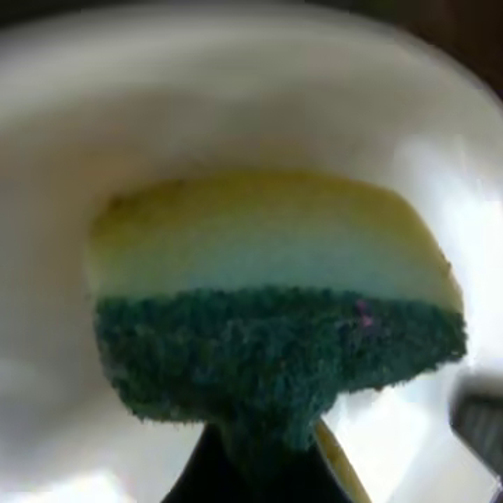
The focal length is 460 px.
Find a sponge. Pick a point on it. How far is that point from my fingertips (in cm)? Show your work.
Where the fingertips would meet: pixel (256, 413), depth ≈ 9.5 cm
Sponge: pixel (277, 295), depth ≈ 7.1 cm
Ahead = object depth - fingertip depth = 7.1 - 9.5 = -2.4 cm
Right of the fingertips ≈ 0.3 cm
Down from the fingertips ≈ -2.7 cm
Straight-line distance = sqrt(ahead^2 + right^2 + down^2) = sqrt((-2.4)^2 + 0.3^2 + (-2.7)^2) = 3.6 cm
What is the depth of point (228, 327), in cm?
7.0
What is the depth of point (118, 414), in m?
0.093
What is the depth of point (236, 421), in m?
0.070
